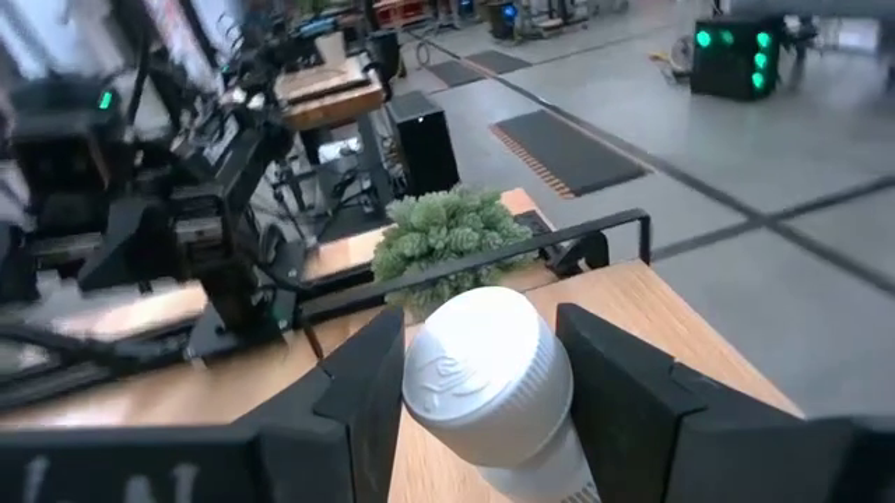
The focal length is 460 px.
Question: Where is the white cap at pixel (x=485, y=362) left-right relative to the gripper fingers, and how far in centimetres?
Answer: 0.3 cm to the left, roughly.

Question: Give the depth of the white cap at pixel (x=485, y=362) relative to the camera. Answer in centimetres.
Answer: Looks like 8.3 cm.

